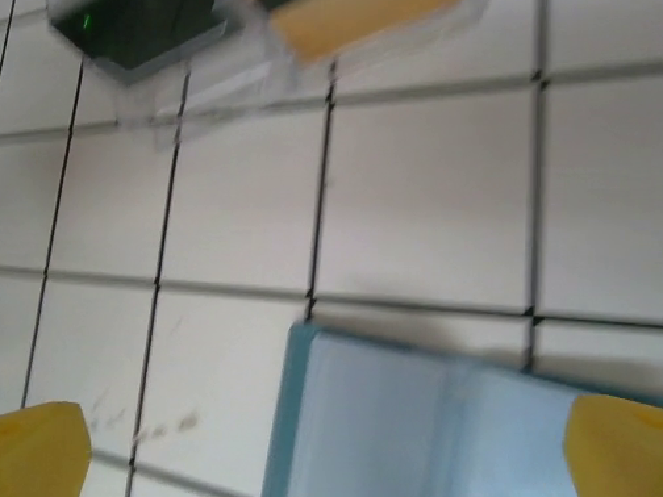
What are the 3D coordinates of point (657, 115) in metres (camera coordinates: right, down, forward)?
(0.125, -0.051, 0.200)

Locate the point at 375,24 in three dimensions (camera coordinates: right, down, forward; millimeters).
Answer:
(21, -109, 249)

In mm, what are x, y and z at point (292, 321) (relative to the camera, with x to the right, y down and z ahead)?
(-19, 35, 253)

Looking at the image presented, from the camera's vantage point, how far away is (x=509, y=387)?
0.19 meters

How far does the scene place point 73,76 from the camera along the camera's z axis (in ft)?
1.17

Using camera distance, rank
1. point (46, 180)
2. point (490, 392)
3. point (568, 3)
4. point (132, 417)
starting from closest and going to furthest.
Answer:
point (490, 392), point (568, 3), point (132, 417), point (46, 180)

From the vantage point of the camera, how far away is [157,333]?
0.29 meters

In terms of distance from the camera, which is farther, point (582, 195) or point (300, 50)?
point (300, 50)

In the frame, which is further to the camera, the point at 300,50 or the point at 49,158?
the point at 49,158

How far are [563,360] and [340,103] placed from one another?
15.5 cm

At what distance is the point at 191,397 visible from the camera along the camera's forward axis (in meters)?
0.27

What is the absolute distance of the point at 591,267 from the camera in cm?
20.2

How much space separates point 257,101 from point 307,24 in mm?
52

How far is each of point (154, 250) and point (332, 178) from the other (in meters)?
0.12

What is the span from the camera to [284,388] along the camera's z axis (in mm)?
238

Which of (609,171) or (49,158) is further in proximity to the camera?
(49,158)

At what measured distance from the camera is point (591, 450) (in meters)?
0.09

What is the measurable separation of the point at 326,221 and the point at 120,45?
0.14 m

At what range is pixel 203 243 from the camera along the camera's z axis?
11.17 inches

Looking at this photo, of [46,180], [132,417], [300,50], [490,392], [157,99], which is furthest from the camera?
[46,180]

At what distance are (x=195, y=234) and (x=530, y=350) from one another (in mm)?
180

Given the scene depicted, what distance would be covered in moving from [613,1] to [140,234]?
0.868 ft

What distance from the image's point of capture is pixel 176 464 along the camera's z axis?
0.27 meters
